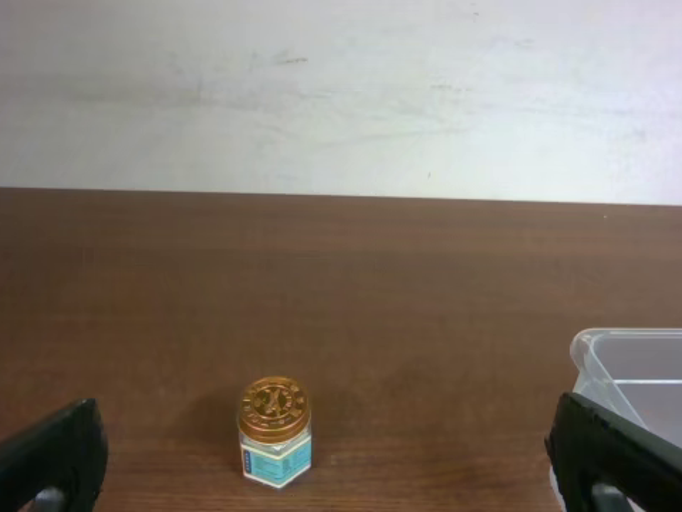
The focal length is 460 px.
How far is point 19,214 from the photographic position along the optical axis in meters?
0.54

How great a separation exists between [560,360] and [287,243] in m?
0.29

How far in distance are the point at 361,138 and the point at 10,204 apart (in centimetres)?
44.8

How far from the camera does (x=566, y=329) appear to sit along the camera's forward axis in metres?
0.41

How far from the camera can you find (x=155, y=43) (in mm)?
540

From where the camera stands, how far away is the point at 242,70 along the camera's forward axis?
0.56m

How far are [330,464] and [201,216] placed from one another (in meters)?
0.37

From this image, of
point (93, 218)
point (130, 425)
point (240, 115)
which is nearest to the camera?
point (130, 425)

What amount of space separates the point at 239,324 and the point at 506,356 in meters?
0.22

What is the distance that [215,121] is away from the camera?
588mm

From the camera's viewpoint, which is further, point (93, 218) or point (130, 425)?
point (93, 218)

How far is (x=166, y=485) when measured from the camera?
26.0 centimetres

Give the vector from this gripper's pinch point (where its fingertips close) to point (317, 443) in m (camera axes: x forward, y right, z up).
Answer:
(0.197, -0.012, -0.085)

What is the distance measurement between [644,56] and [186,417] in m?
0.65

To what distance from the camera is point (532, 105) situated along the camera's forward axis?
0.59 m

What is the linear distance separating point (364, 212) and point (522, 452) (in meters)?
0.36

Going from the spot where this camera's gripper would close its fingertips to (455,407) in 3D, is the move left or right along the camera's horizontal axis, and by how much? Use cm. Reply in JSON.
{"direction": "right", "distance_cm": 8.3}

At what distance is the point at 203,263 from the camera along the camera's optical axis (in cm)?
46.9

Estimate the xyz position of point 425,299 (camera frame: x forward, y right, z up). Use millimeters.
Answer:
(436, 79, -41)

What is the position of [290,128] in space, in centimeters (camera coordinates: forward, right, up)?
(59.6, -6.5, 16.4)

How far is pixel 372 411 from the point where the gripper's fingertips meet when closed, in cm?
23.5

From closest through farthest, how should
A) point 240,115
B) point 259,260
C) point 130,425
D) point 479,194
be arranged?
point 130,425, point 259,260, point 240,115, point 479,194

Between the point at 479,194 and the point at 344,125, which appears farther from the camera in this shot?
the point at 479,194

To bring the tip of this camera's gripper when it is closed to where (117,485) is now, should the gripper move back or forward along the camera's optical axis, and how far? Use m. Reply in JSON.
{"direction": "forward", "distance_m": 0.163}

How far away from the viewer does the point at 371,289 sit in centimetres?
44.5

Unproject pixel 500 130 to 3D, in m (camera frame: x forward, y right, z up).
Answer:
(0.607, 0.209, 0.164)

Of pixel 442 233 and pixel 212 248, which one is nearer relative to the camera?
pixel 212 248
